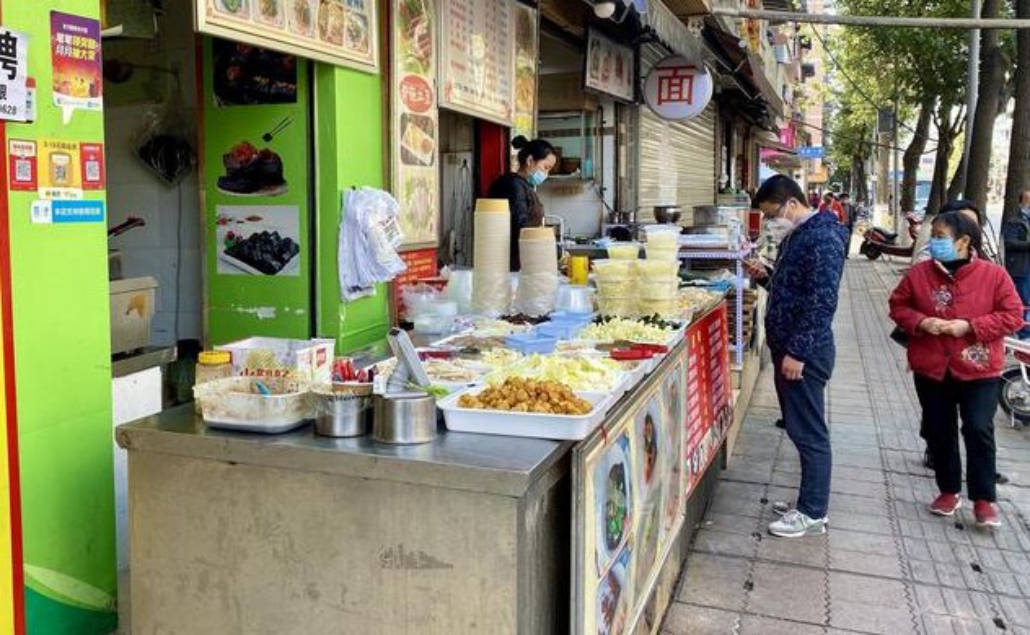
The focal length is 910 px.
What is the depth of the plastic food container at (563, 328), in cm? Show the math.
Opposite edges: (535, 326), (585, 327)
Actual size ≈ 23.3 cm
Apparent size = √((585 - 535)² + (327 - 326)²) = 50 px
Depth = focal length × actual size / apparent size = 910 × 23.3 / 50 = 424.1 cm
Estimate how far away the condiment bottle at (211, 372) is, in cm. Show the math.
Opposite edges: (200, 352), (199, 413)
Actual size ≈ 18.9 cm
Apparent size = √((200 - 199)² + (413 - 352)²) = 61 px
Depth = focal length × actual size / apparent size = 910 × 18.9 / 61 = 282.0 cm
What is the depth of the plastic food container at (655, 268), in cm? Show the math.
Opposite edges: (637, 269), (678, 269)
Actual size ≈ 21.6 cm
Apparent size = 678 - 637 = 41 px
Depth = focal length × actual size / apparent size = 910 × 21.6 / 41 = 479.4 cm
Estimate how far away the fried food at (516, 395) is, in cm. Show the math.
Opposite edges: (459, 396), (593, 406)
Actual size ≈ 38.8 cm
Apparent size = √((593 - 459)² + (406 - 396)²) = 134 px
Depth = focal length × actual size / apparent size = 910 × 38.8 / 134 = 263.5 cm
